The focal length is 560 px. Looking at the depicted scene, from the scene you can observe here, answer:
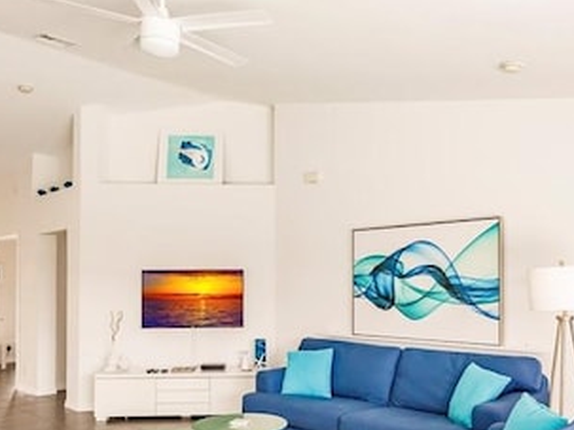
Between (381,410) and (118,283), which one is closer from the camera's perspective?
(381,410)

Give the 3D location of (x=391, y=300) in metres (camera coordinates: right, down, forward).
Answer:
(0.93, 0.76, 4.82)

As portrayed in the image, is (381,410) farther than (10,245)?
No

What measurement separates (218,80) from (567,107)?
2.82 m

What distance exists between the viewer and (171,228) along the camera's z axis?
19.9ft

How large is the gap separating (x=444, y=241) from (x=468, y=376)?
122cm

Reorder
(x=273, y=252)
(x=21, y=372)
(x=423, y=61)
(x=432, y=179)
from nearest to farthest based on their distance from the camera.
(x=423, y=61) → (x=432, y=179) → (x=273, y=252) → (x=21, y=372)

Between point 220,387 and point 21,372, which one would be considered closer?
point 220,387

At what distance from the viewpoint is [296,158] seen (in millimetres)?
5716

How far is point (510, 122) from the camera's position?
4.30 metres

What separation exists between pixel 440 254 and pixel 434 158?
824 millimetres

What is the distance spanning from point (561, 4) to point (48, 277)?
250 inches

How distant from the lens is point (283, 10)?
336cm

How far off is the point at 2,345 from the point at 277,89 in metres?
6.78

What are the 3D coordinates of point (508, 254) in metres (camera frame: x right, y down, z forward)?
(1.72, 0.31, 4.17)

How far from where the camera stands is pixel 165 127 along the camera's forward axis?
6378 millimetres

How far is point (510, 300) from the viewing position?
13.5 feet

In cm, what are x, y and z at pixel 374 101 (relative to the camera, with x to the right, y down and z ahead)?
(79, -99, 506)

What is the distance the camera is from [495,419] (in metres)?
3.27

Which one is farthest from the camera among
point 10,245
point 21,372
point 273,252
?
point 10,245

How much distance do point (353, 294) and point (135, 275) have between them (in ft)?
7.81

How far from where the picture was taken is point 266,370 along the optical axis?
203 inches

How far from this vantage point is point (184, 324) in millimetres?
5757
